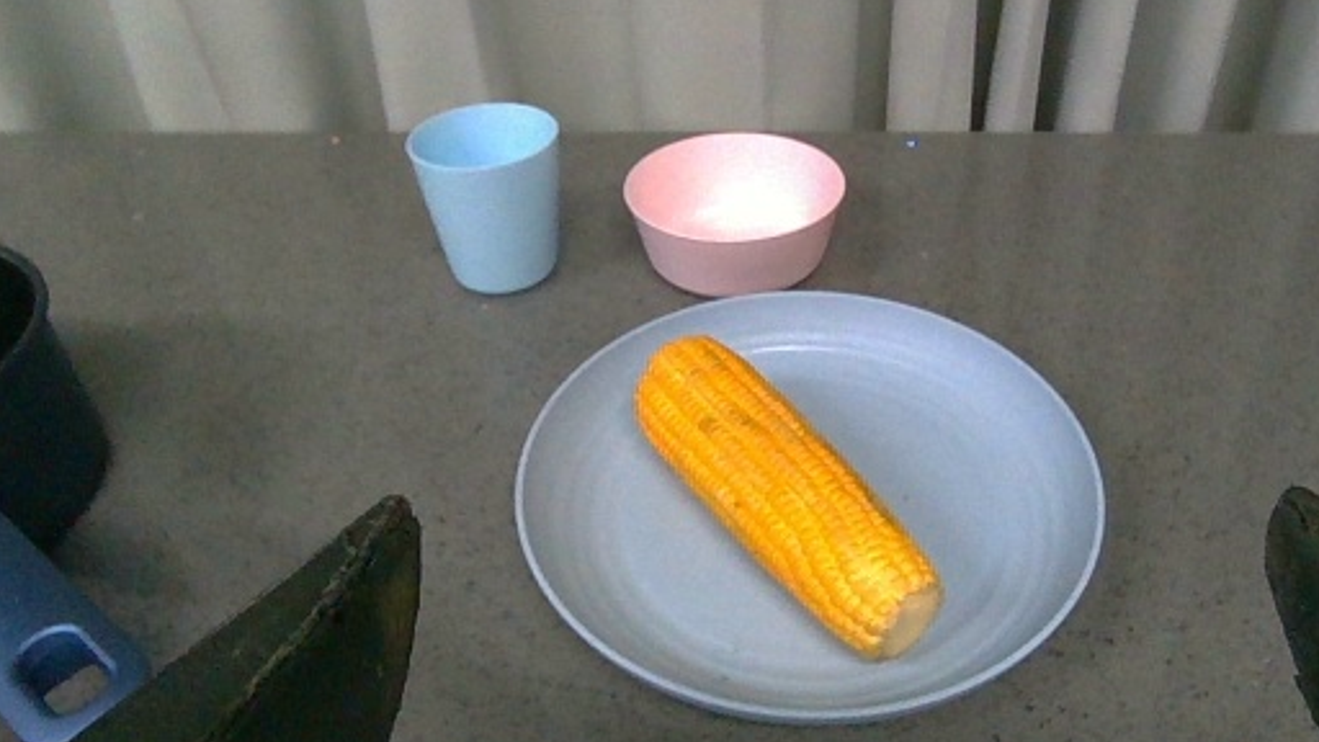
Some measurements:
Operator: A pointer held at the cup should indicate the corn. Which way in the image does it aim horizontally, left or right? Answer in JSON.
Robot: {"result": "right"}
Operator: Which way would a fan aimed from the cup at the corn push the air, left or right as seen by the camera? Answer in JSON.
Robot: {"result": "right"}
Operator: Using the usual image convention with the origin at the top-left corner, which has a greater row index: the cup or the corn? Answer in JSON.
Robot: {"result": "the corn"}
